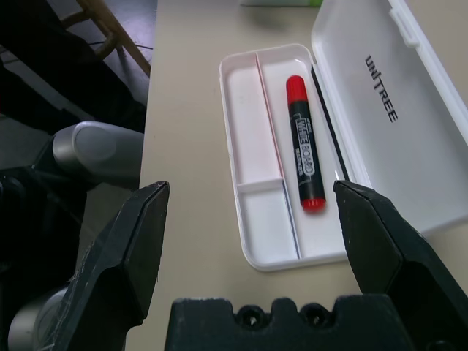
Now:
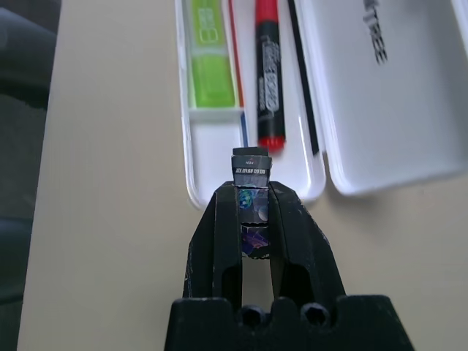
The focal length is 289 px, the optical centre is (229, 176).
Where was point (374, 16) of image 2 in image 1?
[380, 84]
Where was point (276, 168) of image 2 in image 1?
[319, 226]
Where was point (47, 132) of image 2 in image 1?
hidden
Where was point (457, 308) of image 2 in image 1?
out of view
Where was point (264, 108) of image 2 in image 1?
[302, 174]
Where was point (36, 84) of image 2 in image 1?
[135, 175]
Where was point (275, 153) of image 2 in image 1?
[316, 212]
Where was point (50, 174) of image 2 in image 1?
hidden
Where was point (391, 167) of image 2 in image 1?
[421, 214]
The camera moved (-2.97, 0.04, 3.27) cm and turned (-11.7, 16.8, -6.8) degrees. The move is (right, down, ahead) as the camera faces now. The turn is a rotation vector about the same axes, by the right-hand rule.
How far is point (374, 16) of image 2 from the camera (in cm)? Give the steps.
Match in image 1: (380, 84)
Lens distortion: small
Without the rotation = (380, 84) rotated by (11.7, -16.8, 6.8) degrees = (304, 42)
Parallax in x = 304 − 374 = -70 px
Pixels from centre = 304 − 229 = 75 px
Depth = (focal length × move right − pixels from centre × move ahead) ÷ parallax = (289 × (-2.97) − 75 × 3.27) ÷ (-70) = (-858.33 − 245.25) ÷ (-70) = -1103.58 ÷ (-70) = 15.8 cm
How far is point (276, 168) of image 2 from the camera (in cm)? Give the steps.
Match in image 1: (319, 226)
Lens distortion: small
Without the rotation = (319, 226) rotated by (11.7, -16.8, 6.8) degrees = (228, 170)
Parallax in x = 228 − 276 = -48 px
Pixels from centre = 228 − 229 = -1 px
Depth = (focal length × move right − pixels from centre × move ahead) ÷ parallax = (289 × (-2.97) − (-1) × 3.27) ÷ (-48) = (-858.33 − (-3.27)) ÷ (-48) = -855.06 ÷ (-48) = 17.8 cm
